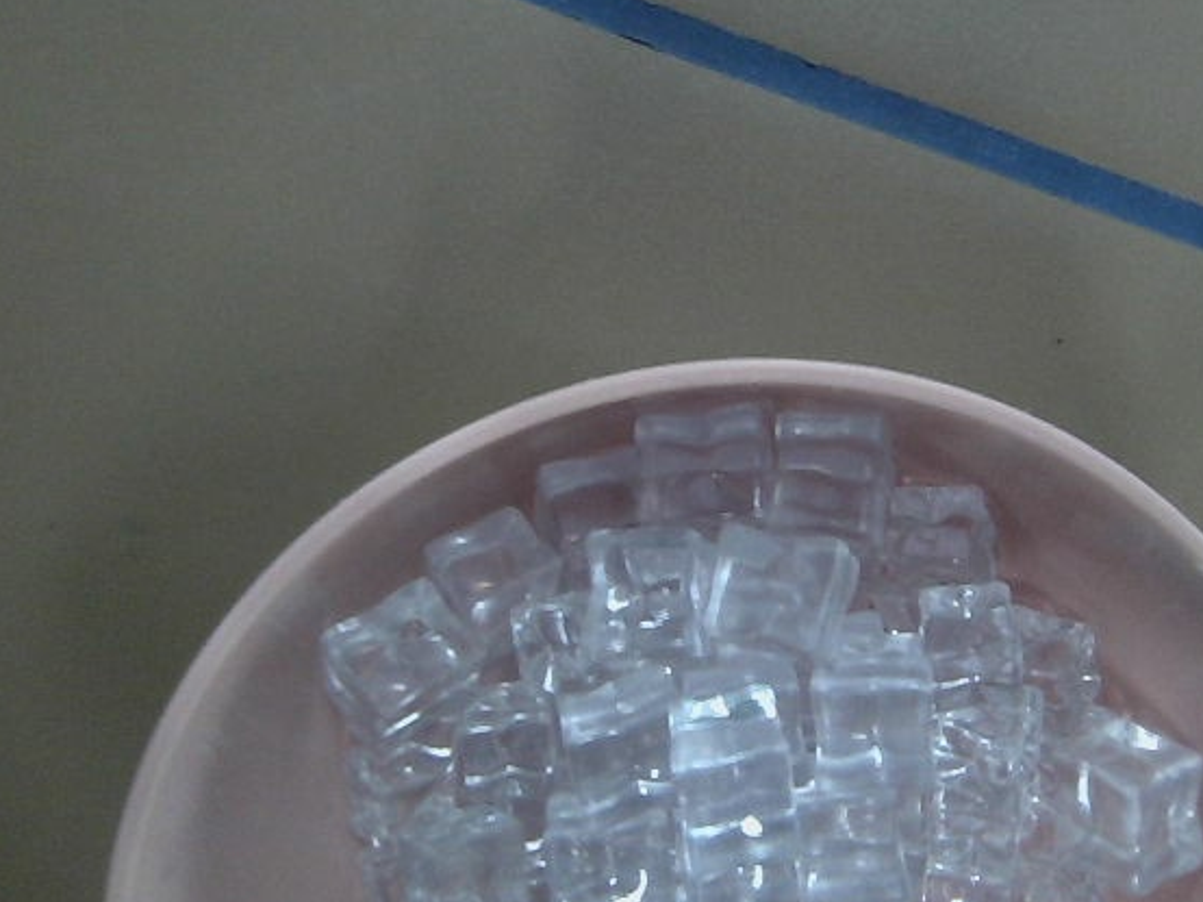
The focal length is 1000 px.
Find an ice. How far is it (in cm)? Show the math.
Pixel: (706, 459)
Edge pixels: (642, 473), (772, 462)
Size in pixels = sqrt((772 - 642)^2 + (473 - 462)^2) = 130 px
Physical size: about 2.5 cm
Distance = focal length * physical size / size in pixels = 1000 * 2.5 / 130 = 19.2 cm
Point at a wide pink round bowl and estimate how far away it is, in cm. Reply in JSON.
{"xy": [233, 829], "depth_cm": 18.1}
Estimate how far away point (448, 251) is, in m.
0.243
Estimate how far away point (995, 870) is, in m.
0.207
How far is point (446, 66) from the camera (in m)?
0.238
